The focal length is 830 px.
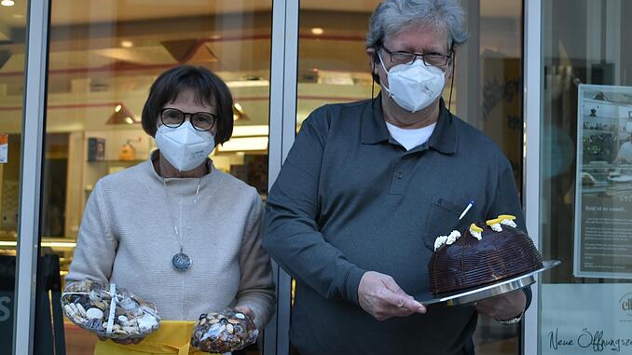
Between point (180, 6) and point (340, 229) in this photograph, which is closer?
point (340, 229)

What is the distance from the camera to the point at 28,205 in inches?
122

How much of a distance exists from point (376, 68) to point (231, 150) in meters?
1.79

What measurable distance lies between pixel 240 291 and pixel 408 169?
2.16 feet

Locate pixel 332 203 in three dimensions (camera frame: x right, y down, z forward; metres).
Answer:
(0.04, 0.07, 2.08)

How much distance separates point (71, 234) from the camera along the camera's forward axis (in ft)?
17.9

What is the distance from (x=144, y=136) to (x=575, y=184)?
12.4 feet

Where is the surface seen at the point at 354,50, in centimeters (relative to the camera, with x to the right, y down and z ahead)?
(20, -66, 430)

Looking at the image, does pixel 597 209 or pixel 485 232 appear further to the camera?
pixel 597 209

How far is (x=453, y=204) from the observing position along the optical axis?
204 cm

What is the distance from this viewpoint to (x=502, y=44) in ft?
11.1

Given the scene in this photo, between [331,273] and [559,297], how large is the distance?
4.64ft

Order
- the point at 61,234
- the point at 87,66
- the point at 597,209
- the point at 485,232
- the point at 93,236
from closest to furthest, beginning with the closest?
the point at 485,232 → the point at 93,236 → the point at 597,209 → the point at 61,234 → the point at 87,66

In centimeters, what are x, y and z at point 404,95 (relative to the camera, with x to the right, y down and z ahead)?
(22, -21, 207)

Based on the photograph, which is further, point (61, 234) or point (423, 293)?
point (61, 234)

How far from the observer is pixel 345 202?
6.80 ft

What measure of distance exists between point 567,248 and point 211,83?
1482mm

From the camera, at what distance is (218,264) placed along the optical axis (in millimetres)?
2272

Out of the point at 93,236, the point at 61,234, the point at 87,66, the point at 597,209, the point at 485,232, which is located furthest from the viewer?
the point at 87,66

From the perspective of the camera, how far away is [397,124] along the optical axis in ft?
7.16

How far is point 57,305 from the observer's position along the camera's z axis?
3314mm

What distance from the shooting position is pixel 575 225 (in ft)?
9.84

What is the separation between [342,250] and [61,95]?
4501 millimetres
